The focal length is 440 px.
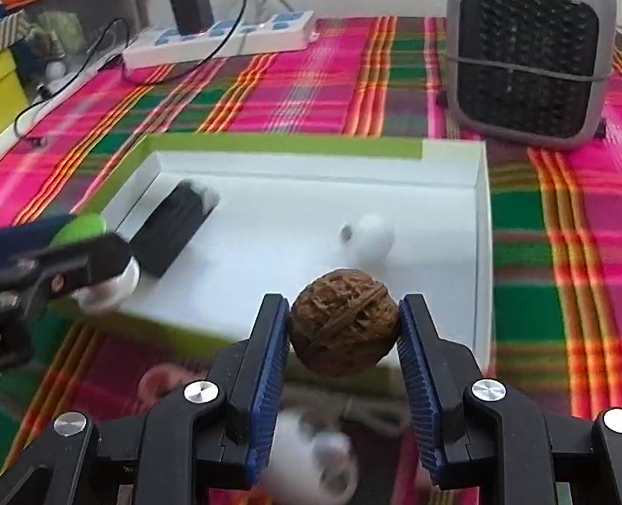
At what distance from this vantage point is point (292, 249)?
0.253 m

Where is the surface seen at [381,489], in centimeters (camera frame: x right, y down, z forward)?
(2.7, 9.7, 15.9)

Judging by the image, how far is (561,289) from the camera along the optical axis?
20.5 centimetres

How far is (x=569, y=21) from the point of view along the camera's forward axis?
0.670ft

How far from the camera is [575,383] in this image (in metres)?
0.170

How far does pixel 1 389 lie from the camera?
0.692 feet

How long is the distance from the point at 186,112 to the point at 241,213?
0.561 feet

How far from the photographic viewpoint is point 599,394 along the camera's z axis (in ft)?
0.534

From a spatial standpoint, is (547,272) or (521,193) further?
(521,193)

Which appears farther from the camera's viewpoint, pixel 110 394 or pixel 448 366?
pixel 110 394

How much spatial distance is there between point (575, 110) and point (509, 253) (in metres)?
0.111

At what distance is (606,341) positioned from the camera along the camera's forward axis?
0.178m

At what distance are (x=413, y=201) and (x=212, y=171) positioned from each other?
14.5 centimetres

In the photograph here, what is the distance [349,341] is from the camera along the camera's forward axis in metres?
0.110

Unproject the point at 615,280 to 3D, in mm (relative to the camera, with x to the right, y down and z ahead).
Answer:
(165, 21, 200)

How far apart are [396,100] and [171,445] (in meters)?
0.341

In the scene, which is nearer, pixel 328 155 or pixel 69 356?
pixel 69 356

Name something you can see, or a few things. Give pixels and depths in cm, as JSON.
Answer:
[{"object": "brown walnut", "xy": [344, 322], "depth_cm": 11.0}]
